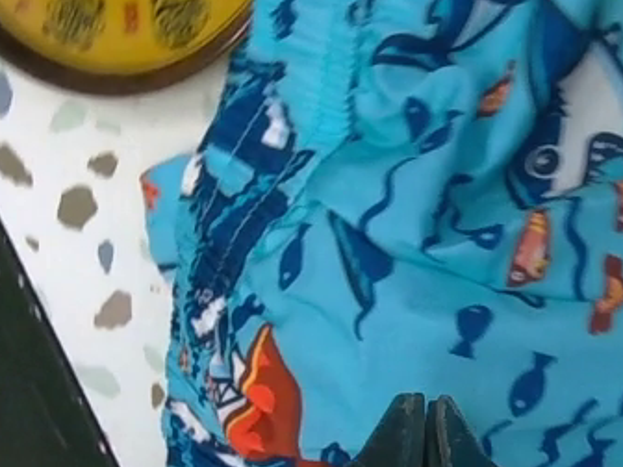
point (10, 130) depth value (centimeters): 29.7
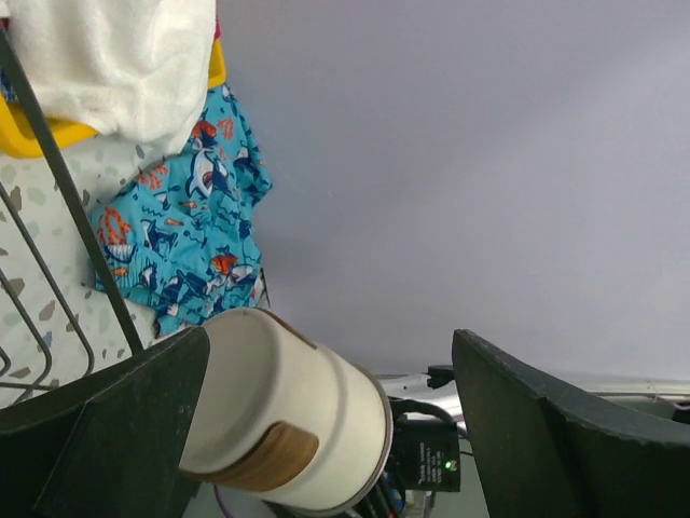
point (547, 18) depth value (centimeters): 60.1
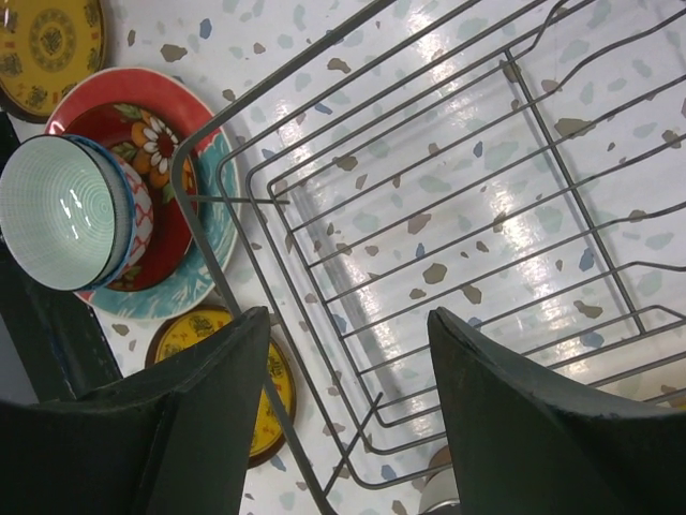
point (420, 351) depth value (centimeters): 33.4
